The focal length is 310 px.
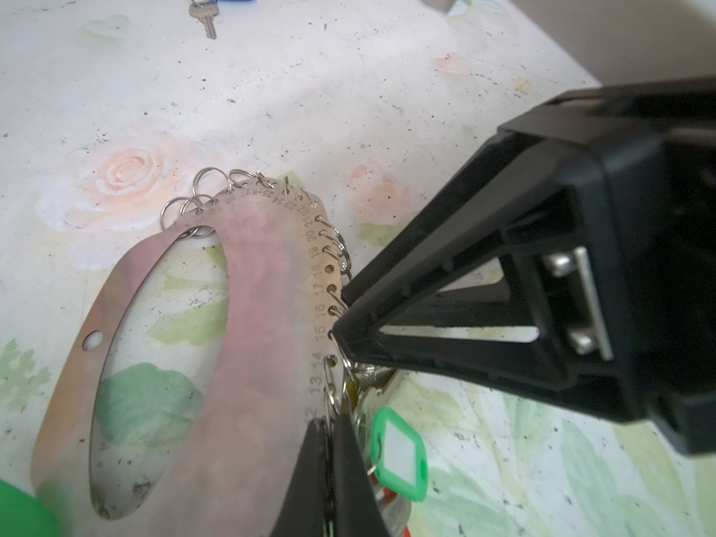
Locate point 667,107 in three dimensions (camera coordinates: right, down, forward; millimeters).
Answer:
(66, -33, 73)

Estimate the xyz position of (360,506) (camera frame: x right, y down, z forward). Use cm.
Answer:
(0.0, 4.4, 6.4)

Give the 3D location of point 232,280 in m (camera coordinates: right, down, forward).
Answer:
(-0.062, 0.005, 0.147)

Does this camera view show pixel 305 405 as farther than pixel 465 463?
No

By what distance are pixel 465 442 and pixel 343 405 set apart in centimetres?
7.4

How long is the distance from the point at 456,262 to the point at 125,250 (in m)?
0.164

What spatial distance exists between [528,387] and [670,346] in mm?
32

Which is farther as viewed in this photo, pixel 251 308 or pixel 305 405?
pixel 251 308

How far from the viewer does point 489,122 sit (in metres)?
0.262

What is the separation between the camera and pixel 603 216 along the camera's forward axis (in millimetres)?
65

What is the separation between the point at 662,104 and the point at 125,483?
0.640ft

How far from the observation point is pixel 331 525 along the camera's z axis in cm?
6.9

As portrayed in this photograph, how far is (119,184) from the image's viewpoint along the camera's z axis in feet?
0.559

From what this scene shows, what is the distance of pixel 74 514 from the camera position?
0.334 ft

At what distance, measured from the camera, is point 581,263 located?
0.071 meters

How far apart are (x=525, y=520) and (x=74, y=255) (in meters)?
0.238

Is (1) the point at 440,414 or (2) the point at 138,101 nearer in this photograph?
(1) the point at 440,414

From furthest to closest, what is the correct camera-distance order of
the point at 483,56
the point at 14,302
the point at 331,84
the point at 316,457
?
the point at 483,56 > the point at 331,84 > the point at 14,302 > the point at 316,457

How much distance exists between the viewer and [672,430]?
7.3 cm

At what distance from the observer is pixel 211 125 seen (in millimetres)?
205

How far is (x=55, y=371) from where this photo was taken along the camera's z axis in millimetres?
124

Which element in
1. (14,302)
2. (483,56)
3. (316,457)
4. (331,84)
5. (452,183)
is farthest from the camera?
(483,56)

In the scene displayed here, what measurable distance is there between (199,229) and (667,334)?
0.603ft
